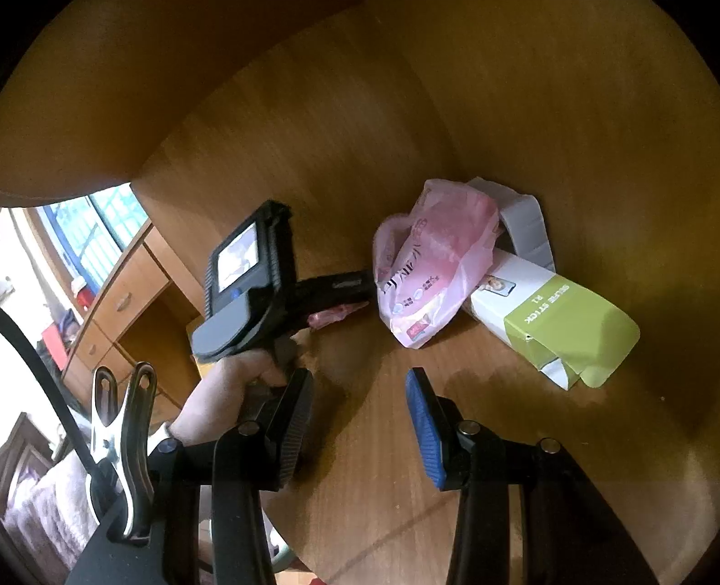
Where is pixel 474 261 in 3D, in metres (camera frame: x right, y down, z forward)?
(0.076, -0.021, 0.176)

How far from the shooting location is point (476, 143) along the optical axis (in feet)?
0.74

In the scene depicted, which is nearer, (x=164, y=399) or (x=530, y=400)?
(x=530, y=400)

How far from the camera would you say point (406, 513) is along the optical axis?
0.12 m

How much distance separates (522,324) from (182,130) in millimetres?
396

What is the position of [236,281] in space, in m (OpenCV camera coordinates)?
(-0.103, -0.010, 0.220)

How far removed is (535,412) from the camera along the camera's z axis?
13.1 centimetres

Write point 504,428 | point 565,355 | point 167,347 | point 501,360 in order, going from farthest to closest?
point 167,347, point 501,360, point 504,428, point 565,355

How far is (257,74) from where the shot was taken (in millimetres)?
231

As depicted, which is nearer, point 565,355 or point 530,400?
point 565,355

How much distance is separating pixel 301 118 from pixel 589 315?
31.7 centimetres

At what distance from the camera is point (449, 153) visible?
0.935ft

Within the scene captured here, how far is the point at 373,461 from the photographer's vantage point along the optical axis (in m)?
0.16

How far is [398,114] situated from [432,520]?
1.167ft

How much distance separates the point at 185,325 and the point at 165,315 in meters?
0.13

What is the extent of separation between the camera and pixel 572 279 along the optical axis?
0.560ft

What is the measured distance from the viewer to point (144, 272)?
746mm

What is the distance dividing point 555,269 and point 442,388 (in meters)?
0.14

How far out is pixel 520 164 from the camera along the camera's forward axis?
17.3 centimetres

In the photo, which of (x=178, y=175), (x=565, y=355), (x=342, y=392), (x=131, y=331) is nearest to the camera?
(x=565, y=355)

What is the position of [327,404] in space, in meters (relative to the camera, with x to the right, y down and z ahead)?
(-0.028, 0.095, 0.225)

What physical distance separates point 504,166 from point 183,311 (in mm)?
1587
